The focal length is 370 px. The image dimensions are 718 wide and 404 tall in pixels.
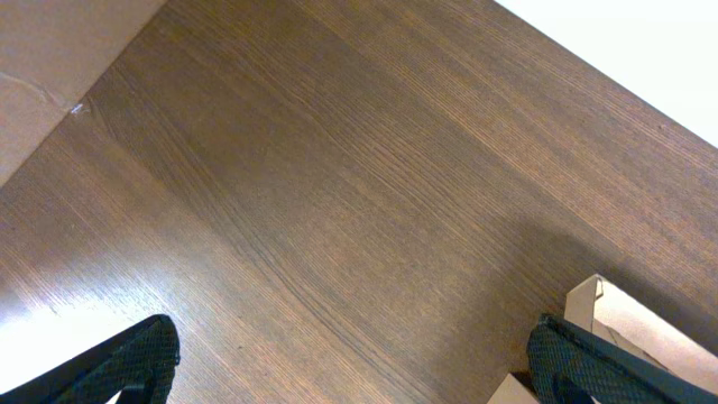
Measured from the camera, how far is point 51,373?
6.3cm

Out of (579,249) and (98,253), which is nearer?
(579,249)

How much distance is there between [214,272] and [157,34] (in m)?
0.320

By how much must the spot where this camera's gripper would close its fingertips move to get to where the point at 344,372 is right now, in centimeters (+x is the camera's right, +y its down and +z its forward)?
(-1.6, 14.9, 29.7)

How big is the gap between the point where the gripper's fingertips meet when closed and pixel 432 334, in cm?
32.3

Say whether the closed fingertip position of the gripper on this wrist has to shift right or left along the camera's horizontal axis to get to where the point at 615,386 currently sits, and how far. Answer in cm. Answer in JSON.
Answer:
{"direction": "right", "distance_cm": 4.7}

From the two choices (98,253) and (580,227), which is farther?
(98,253)

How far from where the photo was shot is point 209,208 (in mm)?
432

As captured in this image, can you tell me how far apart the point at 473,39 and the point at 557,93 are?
0.114m

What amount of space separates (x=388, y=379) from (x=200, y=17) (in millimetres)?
499

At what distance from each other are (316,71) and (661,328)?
451 millimetres

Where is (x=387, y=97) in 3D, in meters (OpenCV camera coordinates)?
(0.032, -0.125, 0.431)

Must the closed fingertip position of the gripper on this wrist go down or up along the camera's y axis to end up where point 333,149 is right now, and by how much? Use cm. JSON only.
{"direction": "up", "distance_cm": 9.6}

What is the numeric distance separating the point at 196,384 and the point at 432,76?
0.444 m

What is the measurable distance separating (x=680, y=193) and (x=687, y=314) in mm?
126

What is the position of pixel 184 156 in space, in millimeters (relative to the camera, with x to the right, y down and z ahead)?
(-216, -57, 444)

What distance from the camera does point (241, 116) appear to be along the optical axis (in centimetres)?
44.5

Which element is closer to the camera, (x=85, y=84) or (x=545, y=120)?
(x=545, y=120)

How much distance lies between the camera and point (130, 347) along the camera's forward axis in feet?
0.249

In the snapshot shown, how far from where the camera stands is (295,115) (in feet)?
1.439

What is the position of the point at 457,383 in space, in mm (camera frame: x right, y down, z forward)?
(101, 189, 380)

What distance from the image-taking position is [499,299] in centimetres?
38.8

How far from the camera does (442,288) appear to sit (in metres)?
0.395

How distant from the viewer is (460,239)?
400 millimetres

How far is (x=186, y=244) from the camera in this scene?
0.429 m
